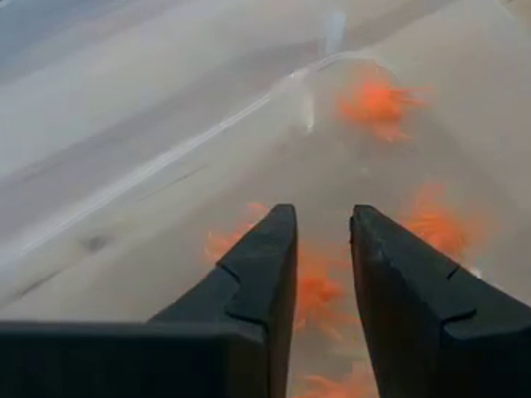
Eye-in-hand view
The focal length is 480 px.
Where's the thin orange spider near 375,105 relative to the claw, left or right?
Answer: right
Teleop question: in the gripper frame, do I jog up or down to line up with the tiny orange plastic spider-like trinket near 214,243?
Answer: down
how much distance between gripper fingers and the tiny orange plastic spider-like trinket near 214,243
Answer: 2.3 in
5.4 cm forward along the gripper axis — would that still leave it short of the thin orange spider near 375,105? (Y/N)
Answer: Y
